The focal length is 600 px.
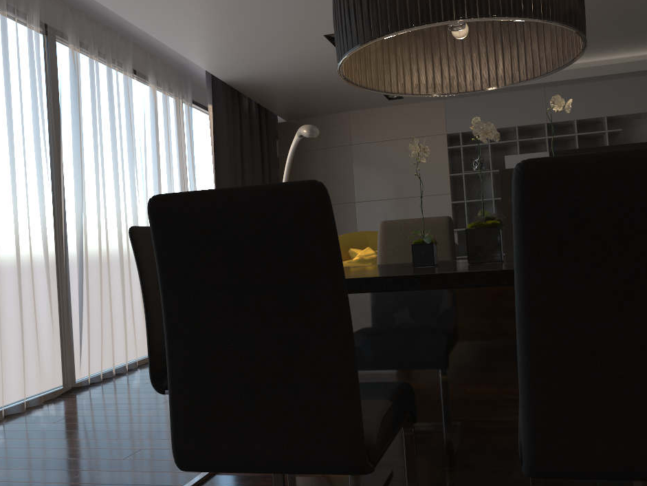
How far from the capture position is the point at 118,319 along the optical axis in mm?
4832

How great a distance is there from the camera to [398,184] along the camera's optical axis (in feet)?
23.3

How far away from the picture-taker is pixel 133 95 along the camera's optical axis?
17.2 feet

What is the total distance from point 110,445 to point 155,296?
3.88 feet

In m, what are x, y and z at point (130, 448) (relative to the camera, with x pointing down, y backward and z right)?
(0.93, -2.87, -0.87)

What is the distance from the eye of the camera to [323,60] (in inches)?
209

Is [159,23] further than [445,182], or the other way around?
[445,182]

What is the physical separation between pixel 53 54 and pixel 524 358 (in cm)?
419

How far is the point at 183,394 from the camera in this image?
125 cm

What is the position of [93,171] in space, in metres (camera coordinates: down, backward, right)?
(-0.52, -4.61, -1.67)

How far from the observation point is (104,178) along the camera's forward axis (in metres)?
4.75

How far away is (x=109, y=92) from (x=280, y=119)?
336 cm

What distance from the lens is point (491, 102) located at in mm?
6736

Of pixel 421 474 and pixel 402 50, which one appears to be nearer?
pixel 402 50

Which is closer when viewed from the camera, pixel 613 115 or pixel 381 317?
pixel 381 317

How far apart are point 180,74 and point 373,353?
190 inches

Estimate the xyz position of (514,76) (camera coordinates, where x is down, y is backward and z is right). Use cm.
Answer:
(-60, -213, 69)

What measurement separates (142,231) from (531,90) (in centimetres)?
558

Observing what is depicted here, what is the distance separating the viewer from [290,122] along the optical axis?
7.69 meters

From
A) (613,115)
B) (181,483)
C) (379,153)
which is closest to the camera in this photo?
(181,483)

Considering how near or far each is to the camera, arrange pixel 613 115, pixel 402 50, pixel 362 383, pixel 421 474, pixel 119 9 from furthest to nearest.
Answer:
pixel 613 115 → pixel 119 9 → pixel 421 474 → pixel 402 50 → pixel 362 383

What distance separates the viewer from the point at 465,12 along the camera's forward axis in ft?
5.08

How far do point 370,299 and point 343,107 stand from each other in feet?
17.6
